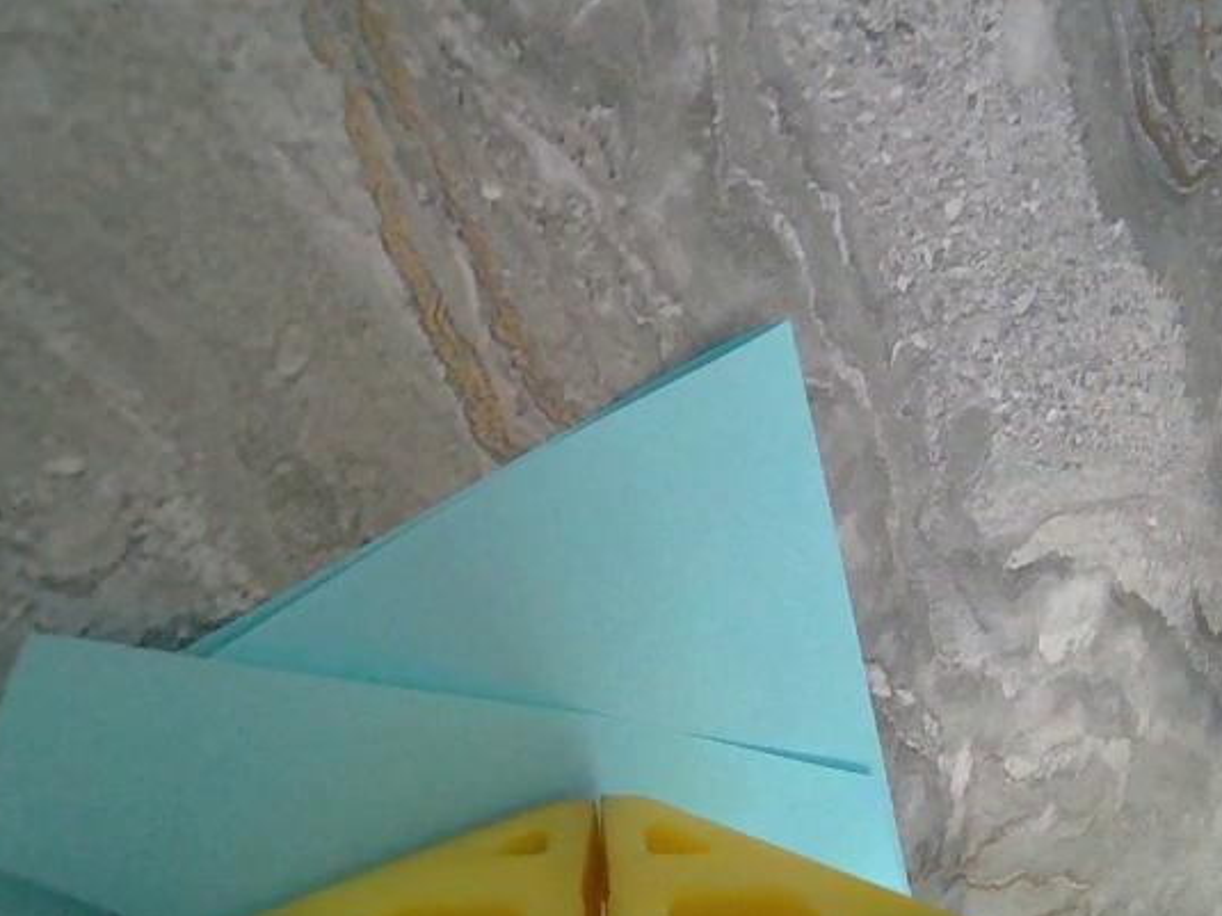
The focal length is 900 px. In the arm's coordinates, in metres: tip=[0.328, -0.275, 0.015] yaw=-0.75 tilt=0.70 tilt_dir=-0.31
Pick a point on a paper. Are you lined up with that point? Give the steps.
Paper: at (177, 791)
Going straight down, the gripper lands at: (581, 841)
Offset right in the picture ≈ -0.040 m
Offset up in the picture ≈ 0.019 m
Picture right, in the arm's axes = (cos(yaw), sin(yaw)) = (cos(-0.75), sin(-0.75)) = (0.732, -0.682)
Picture up, in the arm's axes = (-sin(yaw), cos(yaw)) = (0.682, 0.732)
Move = offset right × picture right + offset up × picture up = -0.040 × (0.732, -0.682) + 0.019 × (0.682, 0.732) = (-0.016, 0.041) m
Target = tip + move = (0.328, -0.275) + (-0.016, 0.041) = (0.312, -0.234) m
Distance to move = √((-0.016)² + 0.041²) = 0.044 m
Lined up (within 0.02 m)? 0.044 ≥ 0.02, so no
